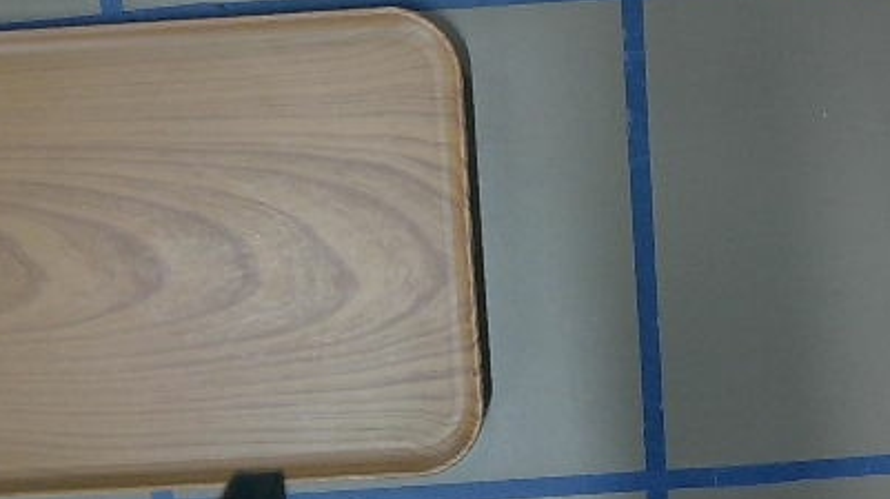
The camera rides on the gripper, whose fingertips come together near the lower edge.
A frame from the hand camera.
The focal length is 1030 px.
Along the direction of approach, how far does the wooden tray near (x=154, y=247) lie ahead of the tips? Answer in millimetres. Roughly is fine. 330 mm
Relative to the hand, does the wooden tray fall on the left or right? Left
